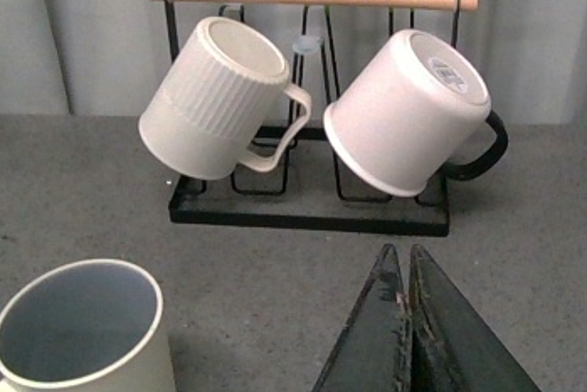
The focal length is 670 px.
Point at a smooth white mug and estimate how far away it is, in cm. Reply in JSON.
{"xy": [417, 101], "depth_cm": 43.7}
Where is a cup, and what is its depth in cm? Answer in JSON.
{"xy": [81, 342], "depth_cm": 38.2}
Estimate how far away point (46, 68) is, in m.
0.67
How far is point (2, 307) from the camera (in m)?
0.46
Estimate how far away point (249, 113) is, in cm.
47.2
